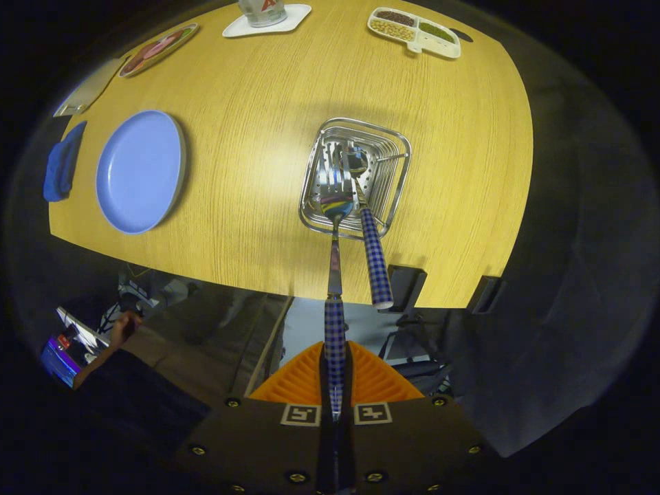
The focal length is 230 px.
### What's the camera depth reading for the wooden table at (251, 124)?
around 0.237 m

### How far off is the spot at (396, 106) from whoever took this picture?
around 0.230 m

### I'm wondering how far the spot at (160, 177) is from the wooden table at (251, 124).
around 0.161 m

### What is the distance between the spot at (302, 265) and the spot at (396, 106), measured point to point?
around 0.278 m

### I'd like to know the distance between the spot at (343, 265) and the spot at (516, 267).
around 0.324 m

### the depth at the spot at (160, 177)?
around 0.248 m

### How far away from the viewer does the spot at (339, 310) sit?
around 0.131 m

